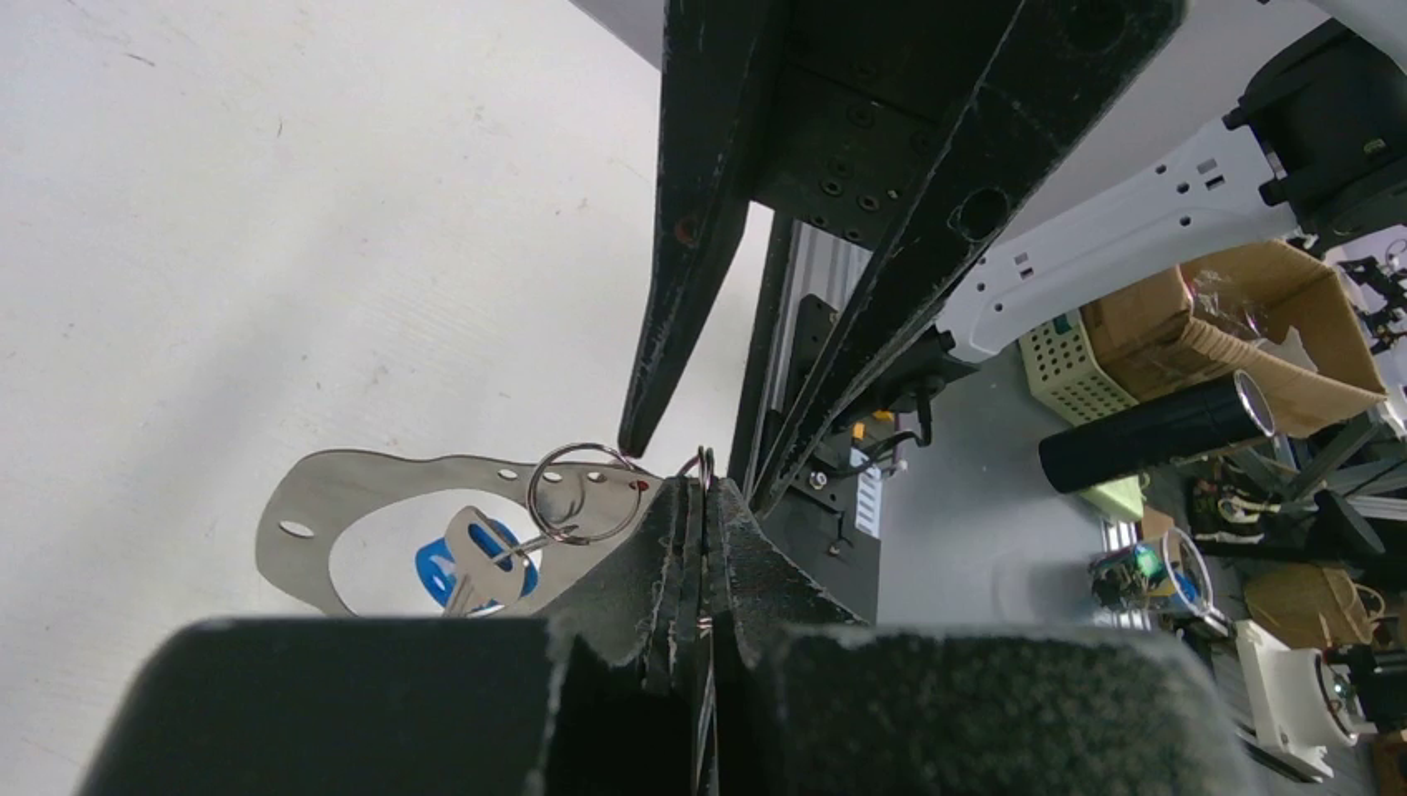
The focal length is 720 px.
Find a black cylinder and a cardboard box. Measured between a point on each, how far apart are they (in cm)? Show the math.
Black cylinder: pixel (1203, 418), depth ≈ 70.2 cm
Cardboard box: pixel (1160, 349), depth ≈ 74.3 cm
Difference across the image ≈ 7.4 cm
Depth difference = 74.3 - 70.2 = 4.1 cm
Total distance = √(difference across the image² + depth difference²) = √(7.4² + 4.1²) = 8.5 cm
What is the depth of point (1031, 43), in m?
0.113
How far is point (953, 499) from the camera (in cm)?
68.5
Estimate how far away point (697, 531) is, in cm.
11.0
